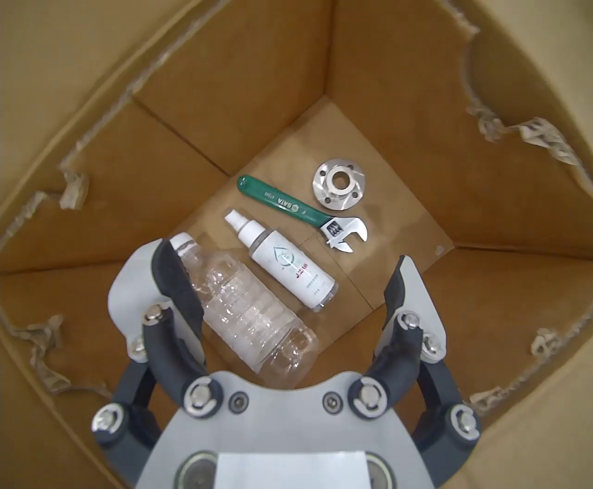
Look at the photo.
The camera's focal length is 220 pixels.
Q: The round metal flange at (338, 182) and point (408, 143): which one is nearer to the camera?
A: Point (408, 143).
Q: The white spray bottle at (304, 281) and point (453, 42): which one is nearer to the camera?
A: Point (453, 42).
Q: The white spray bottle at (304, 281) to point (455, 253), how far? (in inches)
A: Approximately 6.4 in.
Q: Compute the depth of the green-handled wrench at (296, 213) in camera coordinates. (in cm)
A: Approximately 24.4 cm.
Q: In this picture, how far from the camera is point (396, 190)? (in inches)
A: Approximately 9.6 in.
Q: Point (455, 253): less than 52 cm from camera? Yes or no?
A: Yes.
